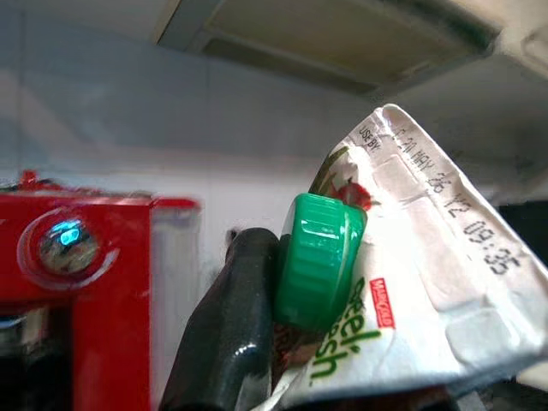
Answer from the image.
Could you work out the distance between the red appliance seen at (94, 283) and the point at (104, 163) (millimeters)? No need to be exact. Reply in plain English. Around 291 millimetres.
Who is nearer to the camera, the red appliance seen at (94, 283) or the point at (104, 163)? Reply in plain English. I'd say the red appliance seen at (94, 283).
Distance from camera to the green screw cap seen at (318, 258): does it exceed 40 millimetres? yes
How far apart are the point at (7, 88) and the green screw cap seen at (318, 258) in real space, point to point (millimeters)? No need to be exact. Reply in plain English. It comes to 616 millimetres.
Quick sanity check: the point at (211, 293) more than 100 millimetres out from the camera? no
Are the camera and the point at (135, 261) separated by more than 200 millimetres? yes
